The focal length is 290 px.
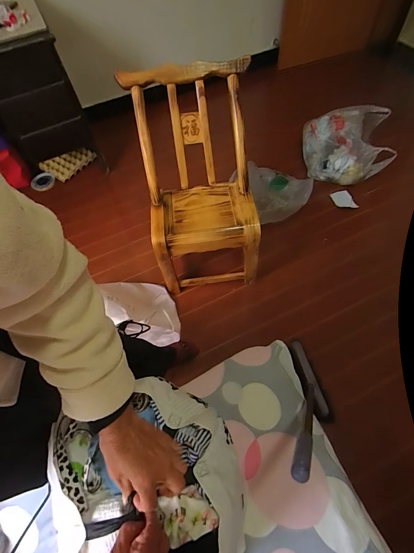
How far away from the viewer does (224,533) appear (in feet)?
1.220

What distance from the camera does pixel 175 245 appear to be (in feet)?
3.356

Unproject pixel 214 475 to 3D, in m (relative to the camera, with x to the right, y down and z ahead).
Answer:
(0.011, 0.290, 0.423)

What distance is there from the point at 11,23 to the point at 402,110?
75.04 inches

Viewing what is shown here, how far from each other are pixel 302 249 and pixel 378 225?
33.3 cm

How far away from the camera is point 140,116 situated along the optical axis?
0.921m

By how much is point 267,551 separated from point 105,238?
136.2cm

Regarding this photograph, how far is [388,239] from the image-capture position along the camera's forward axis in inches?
47.72

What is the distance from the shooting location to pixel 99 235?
155.2 cm

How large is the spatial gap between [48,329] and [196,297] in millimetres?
972

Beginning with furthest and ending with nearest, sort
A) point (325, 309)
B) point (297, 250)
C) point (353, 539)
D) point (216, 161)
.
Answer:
point (216, 161), point (297, 250), point (325, 309), point (353, 539)

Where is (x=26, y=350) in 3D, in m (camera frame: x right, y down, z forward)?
(-0.200, 0.082, 0.322)

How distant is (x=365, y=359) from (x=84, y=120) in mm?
1603

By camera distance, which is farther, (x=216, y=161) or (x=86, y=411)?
(x=216, y=161)

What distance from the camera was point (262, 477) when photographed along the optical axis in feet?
1.968

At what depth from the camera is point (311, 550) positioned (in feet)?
1.760

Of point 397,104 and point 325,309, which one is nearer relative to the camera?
point 325,309

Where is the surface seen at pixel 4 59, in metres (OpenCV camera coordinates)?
(-0.774, -0.831, 1.113)

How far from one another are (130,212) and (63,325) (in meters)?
1.324

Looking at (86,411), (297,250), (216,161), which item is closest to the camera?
(86,411)

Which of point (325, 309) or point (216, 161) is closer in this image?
point (325, 309)

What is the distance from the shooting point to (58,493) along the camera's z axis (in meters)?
0.480

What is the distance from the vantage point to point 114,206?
1.609 metres
